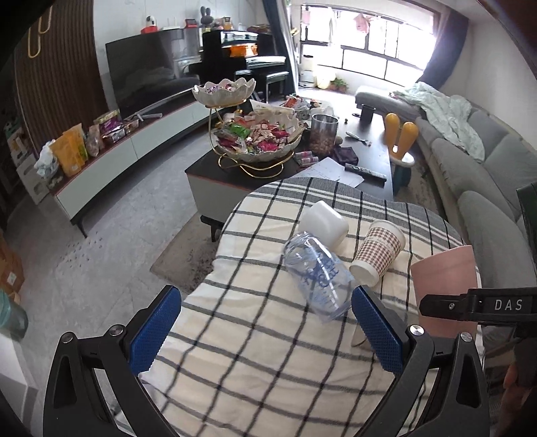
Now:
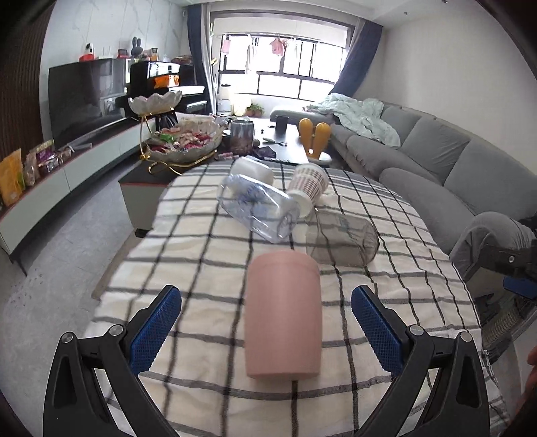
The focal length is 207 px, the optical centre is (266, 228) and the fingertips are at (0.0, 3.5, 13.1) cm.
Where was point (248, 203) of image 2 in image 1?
[310, 281]
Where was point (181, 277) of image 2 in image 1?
[232, 338]
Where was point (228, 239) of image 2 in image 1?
[284, 303]
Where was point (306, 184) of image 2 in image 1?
[377, 254]
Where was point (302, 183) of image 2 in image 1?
[372, 252]
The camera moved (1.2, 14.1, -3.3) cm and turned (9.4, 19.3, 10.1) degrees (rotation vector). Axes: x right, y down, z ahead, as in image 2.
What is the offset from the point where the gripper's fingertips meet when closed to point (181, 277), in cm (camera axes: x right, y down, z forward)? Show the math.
Same point in image 1: (232, 338)
Lens distortion: too large to triangulate
Estimated depth ≈ 23.3 cm
Right of the camera ≈ -10.4 cm
Down from the camera ≈ 6.0 cm
From the fingertips = (right, down, depth) - fingertips = (-10.4, 6.0, 23.3) - (0.0, 3.5, 13.1) = (-10.4, 2.5, 10.2) cm
Would the fingertips close on that exact spot? no
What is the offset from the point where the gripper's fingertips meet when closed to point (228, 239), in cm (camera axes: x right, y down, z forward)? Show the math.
Same point in image 1: (284, 303)
Lens distortion: small
Without the rotation = (284, 303) rotated by (-9.4, -19.3, -10.1) degrees = (230, 348)
Disparity in y = 348 - 239 = 109 px
Pixels from centre = 348 - 228 = 120 px
Depth = (focal length · move down - pixels from centre · move ahead) / disparity = (207 · 14.1 - 120 · (-3.3)) / 109 = (2918.7 - (-396)) / 109 = 3314.7 / 109 = 30.4 cm
Right of the camera = (x - centre x) · depth / focal length = (228 - 266) · 30.4 / 207 = -5.6 cm
Down from the camera = (y - centre y) · depth / focal length = (239 - 228) · 30.4 / 207 = 1.6 cm
From the fingertips = (right, down, depth) - fingertips = (-5.6, 1.6, 30.4) - (0.0, 3.5, 13.1) = (-5.6, -1.9, 17.3) cm
Would the fingertips close on that exact spot? no
